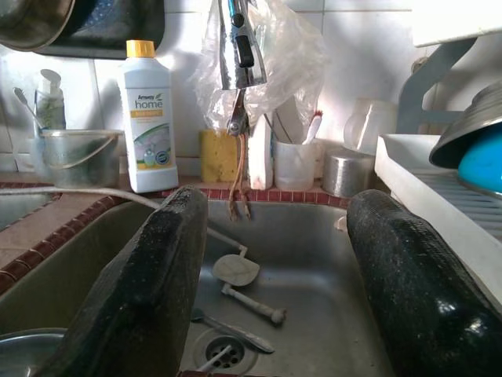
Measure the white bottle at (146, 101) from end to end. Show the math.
Real size ≈ 22.9 cm
Opposite edges: (140, 40), (156, 190)
Size in pixels = √((156 - 140)² + (190 - 40)²) = 151 px
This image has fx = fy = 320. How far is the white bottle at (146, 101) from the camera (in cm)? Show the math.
Distance = focal length × real size / size in pixels = 320 × 22.9 / 151 = 48.5 cm
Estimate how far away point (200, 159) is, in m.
0.57
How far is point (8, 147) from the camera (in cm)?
61.8
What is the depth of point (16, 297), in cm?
30.7
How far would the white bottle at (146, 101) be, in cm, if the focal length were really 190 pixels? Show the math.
Distance = focal length × real size / size in pixels = 190 × 22.9 / 151 = 28.8 cm
